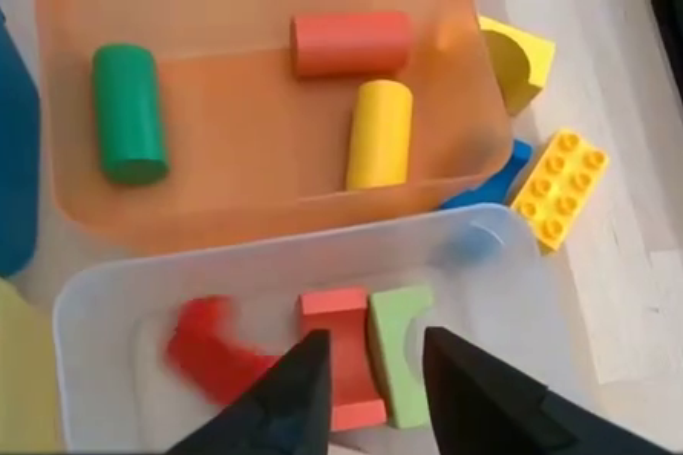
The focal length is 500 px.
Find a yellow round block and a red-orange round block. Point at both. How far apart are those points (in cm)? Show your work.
Yellow round block: at (377, 134), depth ≈ 24.6 cm
Red-orange round block: at (351, 43), depth ≈ 25.6 cm
Gap in the image plane ≈ 5.1 cm
Depth gap = 25.6 - 24.6 = 1.0 cm
Total distance = √(gap in the image plane² + depth gap²) = √(5.1² + 1.0²) = 5.2 cm
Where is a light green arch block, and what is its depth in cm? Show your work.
Position in the image: (400, 356)
Edge pixels: (400, 288), (400, 428)
Span in pixels = 428 - 288 = 140 px
Real span ≈ 6.1 cm
Depth = focal length × real span / span in pixels = 500 × 6.1 / 140 = 21.8 cm
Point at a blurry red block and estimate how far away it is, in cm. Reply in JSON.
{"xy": [213, 353], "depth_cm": 22.7}
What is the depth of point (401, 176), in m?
0.245
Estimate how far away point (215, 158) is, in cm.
26.3
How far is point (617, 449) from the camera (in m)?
0.059
